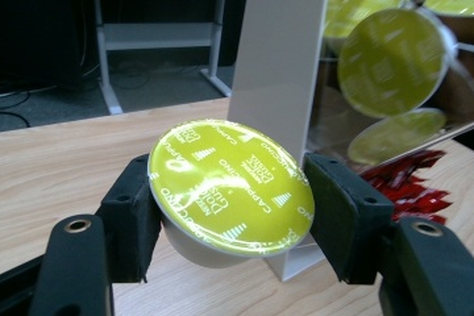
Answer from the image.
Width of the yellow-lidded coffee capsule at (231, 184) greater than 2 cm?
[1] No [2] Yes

2

